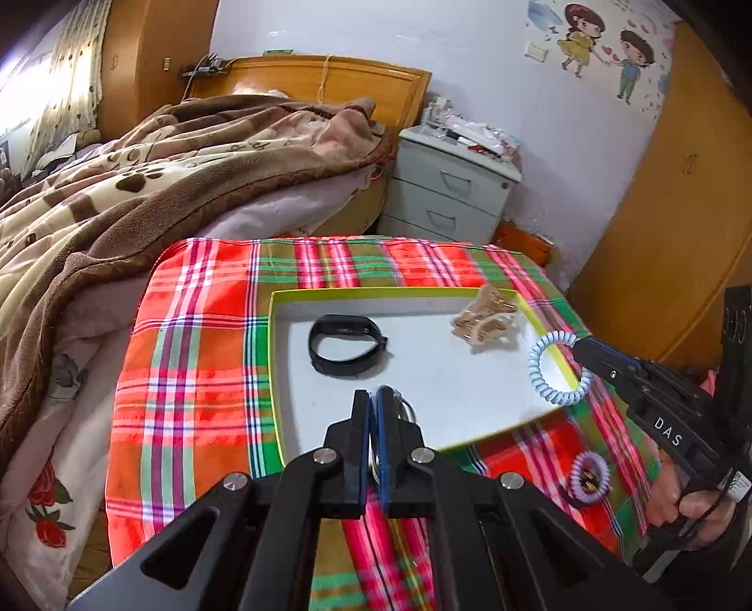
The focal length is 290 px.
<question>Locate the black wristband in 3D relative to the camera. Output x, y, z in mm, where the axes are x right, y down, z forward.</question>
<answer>-35, 0, 244</answer>
